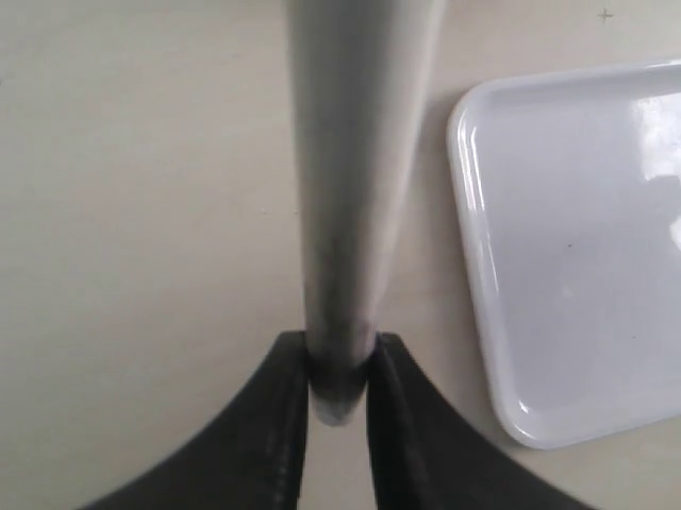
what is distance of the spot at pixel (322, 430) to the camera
26.2 centimeters, roughly.
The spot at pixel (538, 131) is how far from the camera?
About 29.0 centimeters from the camera.
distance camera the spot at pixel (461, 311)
27.8 centimeters from the camera.
